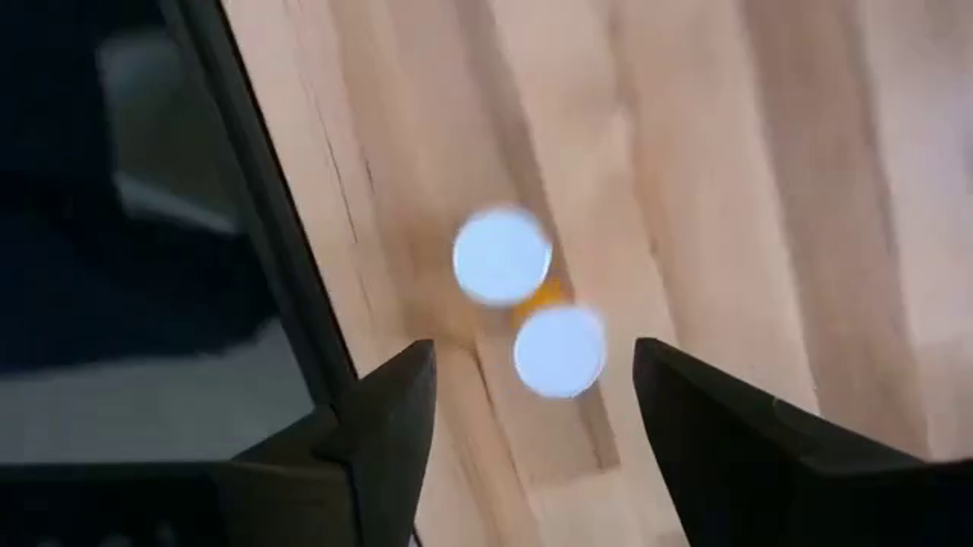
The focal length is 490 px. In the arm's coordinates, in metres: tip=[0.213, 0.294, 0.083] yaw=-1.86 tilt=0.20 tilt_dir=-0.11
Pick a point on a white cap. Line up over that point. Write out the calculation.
White cap: pixel (558, 347)
Where the gripper would land: (537, 326)
Error right in the image ≈ 0.006 m
Error up in the image ≈ -0.006 m
Image right, in the arm's axes = (cos(yaw), sin(yaw)) = (cos(-1.86), sin(-1.86)) = (-0.285, -0.958)
Image up, in the arm's axes = (-sin(yaw), cos(yaw)) = (0.958, -0.285)
Move = error right × image right + error up × image up = 0.006 × (-0.285, -0.958) + (-0.006) × (0.958, -0.285) = (-0.007, -0.004) m
Target = tip + move = (0.213, 0.294) + (-0.007, -0.004) = (0.206, 0.290) m
Length of the move = √((-0.007)² + (-0.004)²) = 0.008 m
Lined up before the move (within 0.02 m)? 0.008 < 0.02, so yes
